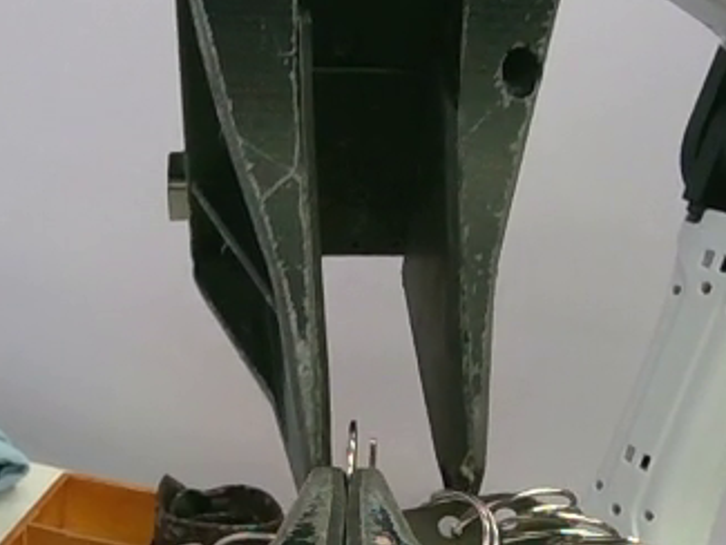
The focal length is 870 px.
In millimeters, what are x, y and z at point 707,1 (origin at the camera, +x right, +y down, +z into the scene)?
(139, -109, 365)

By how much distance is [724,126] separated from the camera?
0.427m

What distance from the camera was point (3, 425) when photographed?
831 mm

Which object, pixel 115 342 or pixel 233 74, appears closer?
pixel 233 74

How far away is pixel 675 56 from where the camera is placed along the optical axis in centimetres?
71.3

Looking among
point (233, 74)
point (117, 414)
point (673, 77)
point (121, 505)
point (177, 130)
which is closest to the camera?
point (233, 74)

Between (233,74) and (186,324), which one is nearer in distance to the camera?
(233,74)

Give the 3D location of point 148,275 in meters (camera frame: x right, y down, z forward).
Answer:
(-0.193, 0.004, 0.790)

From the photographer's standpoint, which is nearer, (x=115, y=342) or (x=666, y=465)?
(x=666, y=465)

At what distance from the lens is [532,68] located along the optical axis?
0.173 meters

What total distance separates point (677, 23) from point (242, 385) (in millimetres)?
475

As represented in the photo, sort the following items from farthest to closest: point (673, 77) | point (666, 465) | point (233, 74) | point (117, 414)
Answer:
point (117, 414)
point (673, 77)
point (666, 465)
point (233, 74)

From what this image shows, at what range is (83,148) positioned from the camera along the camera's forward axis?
0.778m

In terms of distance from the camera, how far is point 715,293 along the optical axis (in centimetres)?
42.0

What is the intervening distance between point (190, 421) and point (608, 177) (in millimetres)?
431

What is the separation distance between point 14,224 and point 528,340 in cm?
47.3

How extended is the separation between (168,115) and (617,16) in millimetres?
377

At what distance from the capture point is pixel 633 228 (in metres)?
0.739

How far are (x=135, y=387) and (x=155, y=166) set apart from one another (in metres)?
0.205

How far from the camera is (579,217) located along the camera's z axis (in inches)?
29.22

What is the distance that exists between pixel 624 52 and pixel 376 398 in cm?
35.4

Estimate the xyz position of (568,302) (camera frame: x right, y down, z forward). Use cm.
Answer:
(17.7, 2.7, 75.5)

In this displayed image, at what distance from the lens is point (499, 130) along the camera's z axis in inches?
6.69
